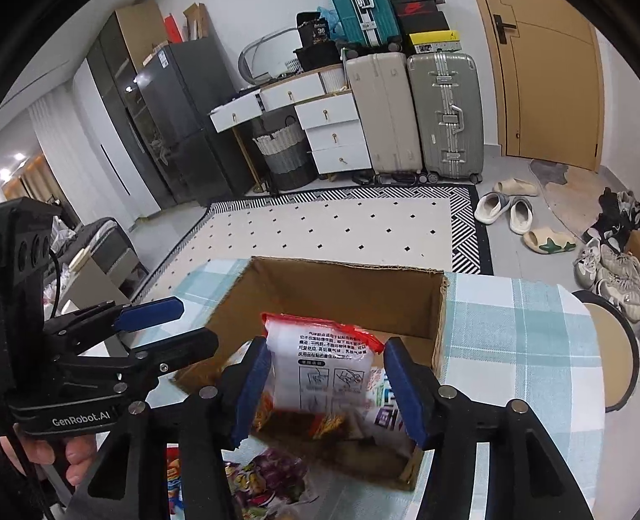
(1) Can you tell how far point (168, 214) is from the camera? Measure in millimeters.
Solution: Depth: 2839 millimeters.
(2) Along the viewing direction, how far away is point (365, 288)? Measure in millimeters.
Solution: Close to 241 millimeters.
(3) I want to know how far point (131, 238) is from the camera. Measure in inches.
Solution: It's about 114.0 inches away.
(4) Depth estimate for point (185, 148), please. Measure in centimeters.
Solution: About 197.5 centimeters from the camera.
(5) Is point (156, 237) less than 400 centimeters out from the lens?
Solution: yep
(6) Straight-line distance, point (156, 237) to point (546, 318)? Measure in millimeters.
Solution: approx 3065 millimeters
